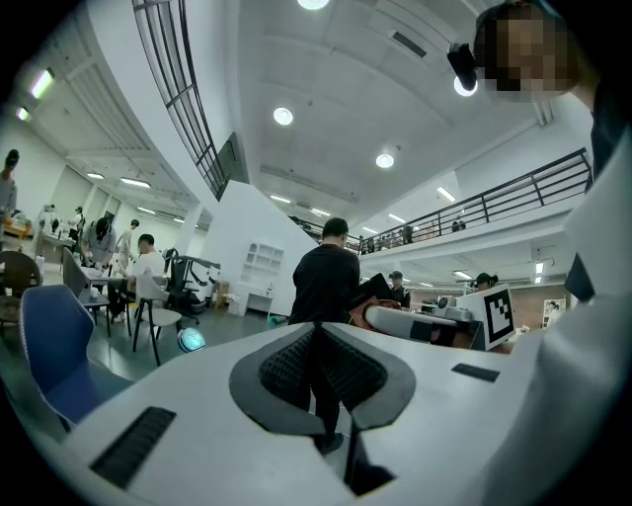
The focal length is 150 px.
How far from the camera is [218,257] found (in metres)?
3.992

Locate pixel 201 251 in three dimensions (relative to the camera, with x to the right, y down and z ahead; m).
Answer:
(-3.437, 0.033, 3.870)

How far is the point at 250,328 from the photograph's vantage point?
2910mm

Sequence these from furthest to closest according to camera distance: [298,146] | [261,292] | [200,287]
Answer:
[298,146]
[261,292]
[200,287]

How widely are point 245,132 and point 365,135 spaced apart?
4.209 m

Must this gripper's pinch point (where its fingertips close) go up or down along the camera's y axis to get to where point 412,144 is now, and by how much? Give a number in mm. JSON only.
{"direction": "up", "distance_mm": 3785}

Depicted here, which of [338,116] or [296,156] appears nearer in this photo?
[338,116]

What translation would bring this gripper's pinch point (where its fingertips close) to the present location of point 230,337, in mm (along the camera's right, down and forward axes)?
(-1513, 1478, 2096)

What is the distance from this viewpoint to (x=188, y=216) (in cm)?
303.1

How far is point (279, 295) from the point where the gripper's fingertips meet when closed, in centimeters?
459.2

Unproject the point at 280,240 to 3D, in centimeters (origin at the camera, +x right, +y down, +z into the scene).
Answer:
(-112.3, -31.2, 466.9)

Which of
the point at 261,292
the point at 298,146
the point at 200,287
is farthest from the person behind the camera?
the point at 298,146

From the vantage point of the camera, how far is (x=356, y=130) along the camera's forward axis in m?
4.418

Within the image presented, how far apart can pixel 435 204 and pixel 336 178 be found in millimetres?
5312

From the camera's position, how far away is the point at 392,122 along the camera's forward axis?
365.8 centimetres

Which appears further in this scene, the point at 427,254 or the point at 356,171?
the point at 356,171

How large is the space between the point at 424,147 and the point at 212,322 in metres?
7.897

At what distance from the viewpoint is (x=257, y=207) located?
4619 millimetres

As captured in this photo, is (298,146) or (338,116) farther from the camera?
(298,146)

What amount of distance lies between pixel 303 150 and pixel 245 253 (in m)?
4.994

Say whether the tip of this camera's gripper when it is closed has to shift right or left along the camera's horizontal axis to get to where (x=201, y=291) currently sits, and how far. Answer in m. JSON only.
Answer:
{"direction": "left", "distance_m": 2.539}

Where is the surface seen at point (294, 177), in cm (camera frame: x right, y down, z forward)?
(-117.6, -398.8, 765.3)

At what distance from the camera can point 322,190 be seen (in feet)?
26.503

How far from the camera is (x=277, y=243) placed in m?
4.616

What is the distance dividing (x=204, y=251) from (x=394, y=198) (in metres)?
8.199

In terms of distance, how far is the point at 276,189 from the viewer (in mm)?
8990

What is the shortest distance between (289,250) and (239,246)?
1.556 meters
